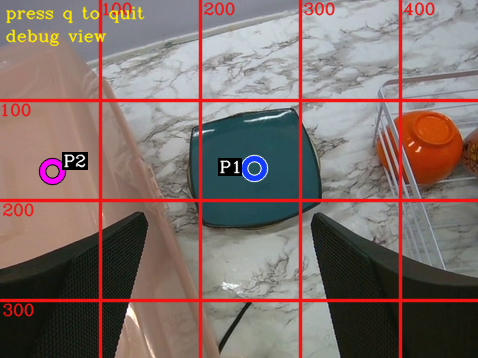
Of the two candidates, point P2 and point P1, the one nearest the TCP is point P2.
